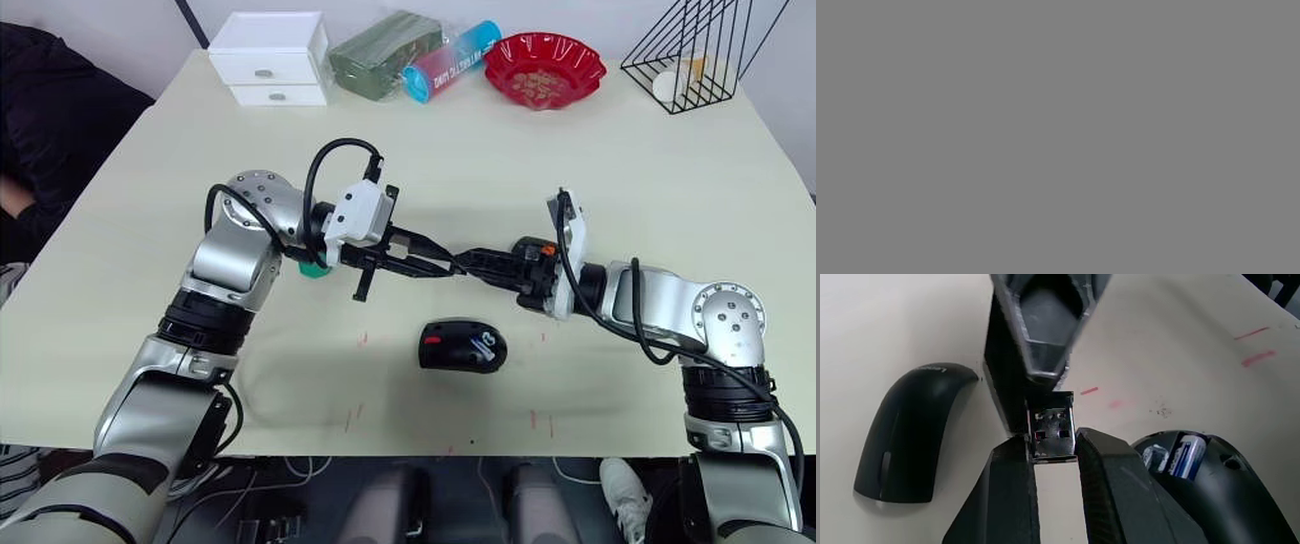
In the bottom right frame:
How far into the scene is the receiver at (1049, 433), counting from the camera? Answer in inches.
4.2 in.
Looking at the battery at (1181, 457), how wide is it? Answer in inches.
The battery at (1181, 457): about 0.4 in.
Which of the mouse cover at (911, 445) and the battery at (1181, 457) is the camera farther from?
The mouse cover, by depth.
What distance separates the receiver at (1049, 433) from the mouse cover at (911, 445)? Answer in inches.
Close to 6.3 in.
